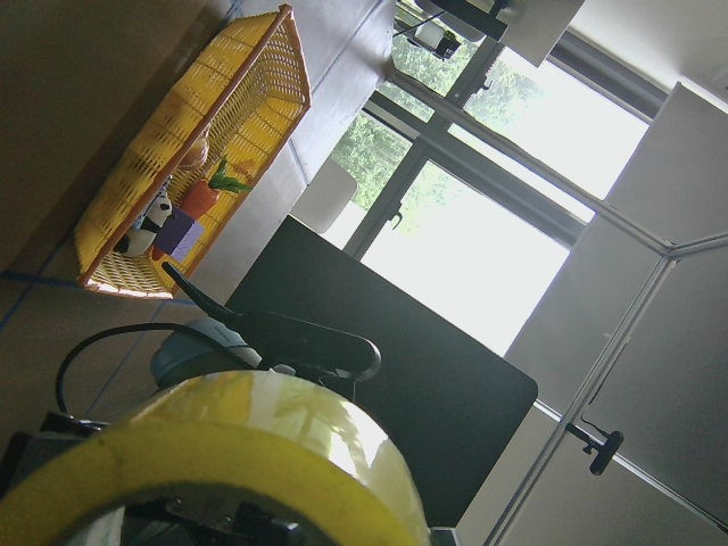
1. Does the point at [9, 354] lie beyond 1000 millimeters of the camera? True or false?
False
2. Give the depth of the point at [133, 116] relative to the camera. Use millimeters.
590
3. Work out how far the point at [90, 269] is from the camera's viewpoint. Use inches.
22.4
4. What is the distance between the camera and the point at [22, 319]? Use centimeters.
62.5
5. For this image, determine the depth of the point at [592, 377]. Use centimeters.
139.3
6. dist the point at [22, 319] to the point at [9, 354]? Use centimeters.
5.7
